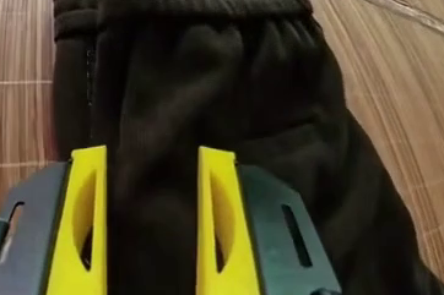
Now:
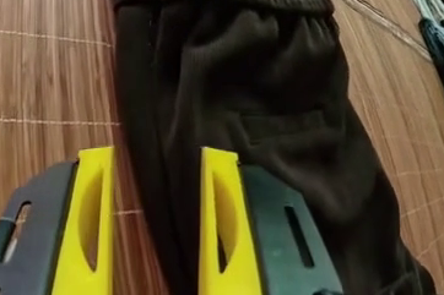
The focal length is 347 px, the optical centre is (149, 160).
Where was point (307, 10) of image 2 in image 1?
[275, 13]
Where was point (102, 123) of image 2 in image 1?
[35, 162]
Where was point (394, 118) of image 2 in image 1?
[422, 117]
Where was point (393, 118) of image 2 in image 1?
[420, 117]
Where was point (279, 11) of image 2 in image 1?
[238, 19]
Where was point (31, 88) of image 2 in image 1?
out of view
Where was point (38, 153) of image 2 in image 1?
out of view
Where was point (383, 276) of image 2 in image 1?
out of view
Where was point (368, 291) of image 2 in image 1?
out of view
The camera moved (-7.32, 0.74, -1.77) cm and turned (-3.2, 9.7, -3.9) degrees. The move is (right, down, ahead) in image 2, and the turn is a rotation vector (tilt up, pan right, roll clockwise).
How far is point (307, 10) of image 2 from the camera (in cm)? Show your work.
Same point in image 1: (275, 13)
Lens distortion: too large to triangulate
Depth ≈ 25.7 cm
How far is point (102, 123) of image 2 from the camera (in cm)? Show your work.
Same point in image 1: (35, 162)
Lens distortion: small
With the camera's turn undone = (35, 162) rotated by (3.2, -9.7, 3.9) degrees = (-34, 132)
Shift in x = -34 − 102 = -136 px
Pixels from centre = -34 − 149 = -183 px
Depth = (focal length × move right − pixels from centre × move ahead) ÷ shift = (347 × (-7.32) − (-183) × (-1.77)) ÷ (-136) = (-2540.04 − 323.91) ÷ (-136) = -2863.95 ÷ (-136) = 21.1 cm
